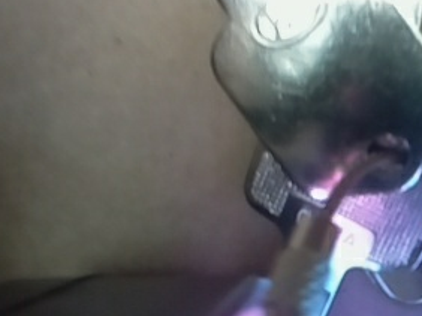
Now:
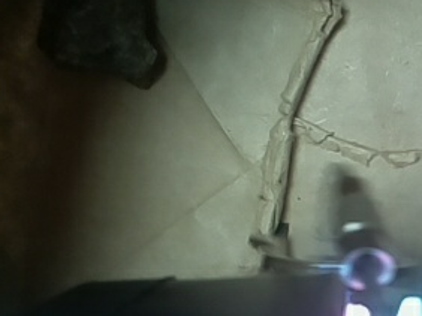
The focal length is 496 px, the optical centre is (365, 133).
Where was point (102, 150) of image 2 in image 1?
out of view
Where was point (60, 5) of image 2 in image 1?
out of view
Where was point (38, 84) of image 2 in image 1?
out of view
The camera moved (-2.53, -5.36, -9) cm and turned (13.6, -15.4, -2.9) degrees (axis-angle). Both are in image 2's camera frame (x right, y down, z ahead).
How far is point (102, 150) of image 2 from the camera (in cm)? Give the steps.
Match in image 1: out of view, so can't triangulate
Estimated depth ≈ 16.3 cm
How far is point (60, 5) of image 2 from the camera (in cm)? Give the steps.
Match in image 1: out of view, so can't triangulate
Estimated depth ≈ 14.0 cm
